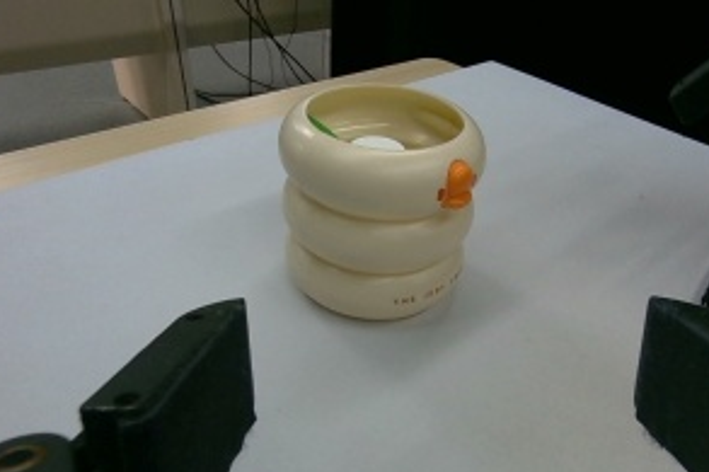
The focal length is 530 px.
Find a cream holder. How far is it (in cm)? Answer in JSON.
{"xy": [376, 199], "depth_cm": 23.0}
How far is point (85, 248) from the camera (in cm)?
31.0
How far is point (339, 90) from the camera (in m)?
0.277
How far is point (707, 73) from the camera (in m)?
0.299
